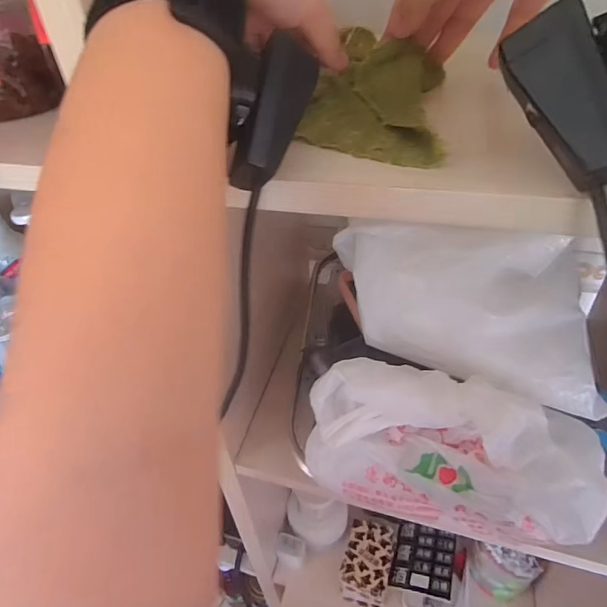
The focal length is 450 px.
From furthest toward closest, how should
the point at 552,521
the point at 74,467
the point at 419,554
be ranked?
the point at 419,554, the point at 552,521, the point at 74,467

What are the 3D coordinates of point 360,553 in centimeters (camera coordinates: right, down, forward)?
(8.0, 35.5, 66.0)

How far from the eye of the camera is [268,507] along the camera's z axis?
0.671 m

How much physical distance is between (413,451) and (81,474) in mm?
254

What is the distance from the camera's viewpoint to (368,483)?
13.11 inches

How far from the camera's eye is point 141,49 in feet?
0.507

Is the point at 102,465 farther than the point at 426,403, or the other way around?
the point at 426,403

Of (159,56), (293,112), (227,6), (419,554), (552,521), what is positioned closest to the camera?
(159,56)

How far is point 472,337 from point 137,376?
23.6 cm

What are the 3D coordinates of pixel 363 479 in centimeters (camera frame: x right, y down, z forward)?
(4.2, 12.7, 33.4)

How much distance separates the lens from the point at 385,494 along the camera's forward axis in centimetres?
33.0

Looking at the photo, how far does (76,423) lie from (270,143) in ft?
0.475

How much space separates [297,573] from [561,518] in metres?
0.484

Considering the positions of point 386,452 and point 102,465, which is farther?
point 386,452

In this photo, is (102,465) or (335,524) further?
(335,524)

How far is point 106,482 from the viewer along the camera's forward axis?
12.2 centimetres

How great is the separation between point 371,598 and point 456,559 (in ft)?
0.434

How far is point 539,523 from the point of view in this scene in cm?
29.4

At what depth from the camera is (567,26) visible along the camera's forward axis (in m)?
0.178

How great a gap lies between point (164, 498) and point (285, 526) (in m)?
0.615

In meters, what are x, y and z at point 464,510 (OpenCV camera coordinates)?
(0.105, 0.136, 0.310)

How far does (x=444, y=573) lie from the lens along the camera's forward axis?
62.3 centimetres

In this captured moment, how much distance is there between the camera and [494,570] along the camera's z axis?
606 millimetres
